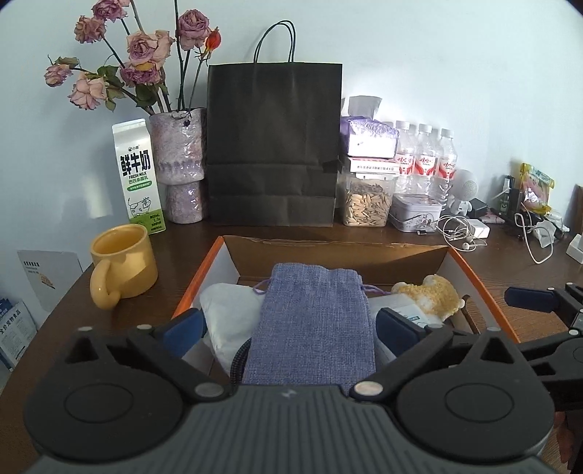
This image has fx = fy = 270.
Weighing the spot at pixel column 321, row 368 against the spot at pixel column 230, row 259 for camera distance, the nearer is the spot at pixel column 321, row 368.
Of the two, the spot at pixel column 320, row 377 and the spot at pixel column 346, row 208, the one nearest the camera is the spot at pixel column 320, row 377.
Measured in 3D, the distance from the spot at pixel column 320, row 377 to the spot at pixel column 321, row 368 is 0.3 in.
